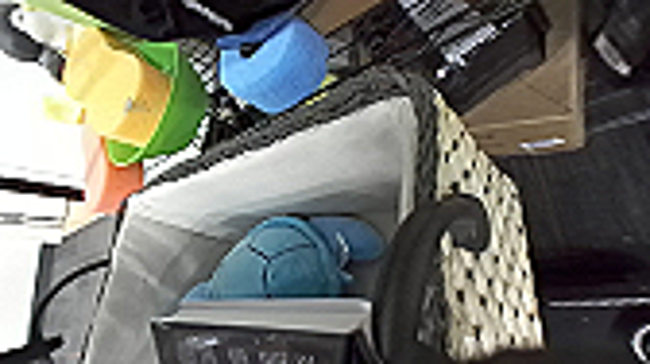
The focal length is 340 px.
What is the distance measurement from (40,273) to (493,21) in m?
3.327

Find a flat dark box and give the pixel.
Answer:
[261,331]

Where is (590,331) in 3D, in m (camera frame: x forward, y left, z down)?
(0.416, -0.340, 0.181)

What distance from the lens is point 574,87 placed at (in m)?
0.407

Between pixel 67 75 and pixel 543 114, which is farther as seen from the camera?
pixel 67 75

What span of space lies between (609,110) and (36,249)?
3391 millimetres

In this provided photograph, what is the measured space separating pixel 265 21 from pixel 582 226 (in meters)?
0.700

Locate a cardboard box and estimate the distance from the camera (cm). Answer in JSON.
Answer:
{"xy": [531, 106], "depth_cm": 43.2}

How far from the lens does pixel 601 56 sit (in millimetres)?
466

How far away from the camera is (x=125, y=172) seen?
553 millimetres

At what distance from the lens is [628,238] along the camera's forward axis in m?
0.607

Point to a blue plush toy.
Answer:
(280, 257)

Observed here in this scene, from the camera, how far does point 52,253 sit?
2.655 meters

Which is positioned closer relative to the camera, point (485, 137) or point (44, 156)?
point (485, 137)

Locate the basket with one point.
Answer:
(485, 261)

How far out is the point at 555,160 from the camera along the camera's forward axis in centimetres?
70.0

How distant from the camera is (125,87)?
1.401 feet

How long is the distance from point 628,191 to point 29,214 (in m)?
3.265

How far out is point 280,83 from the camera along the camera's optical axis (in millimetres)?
344

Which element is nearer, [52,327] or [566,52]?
[566,52]

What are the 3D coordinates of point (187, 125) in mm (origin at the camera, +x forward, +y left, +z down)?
(480, 182, -84)
